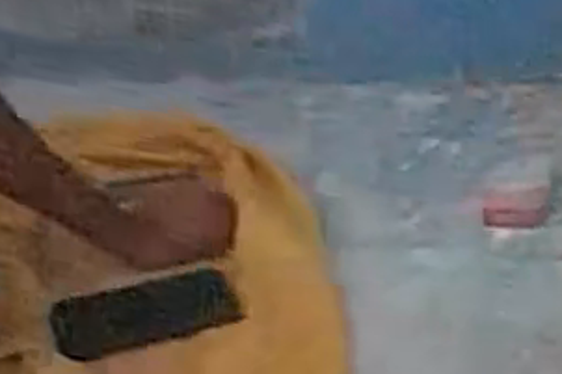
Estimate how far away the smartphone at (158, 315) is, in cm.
98.1
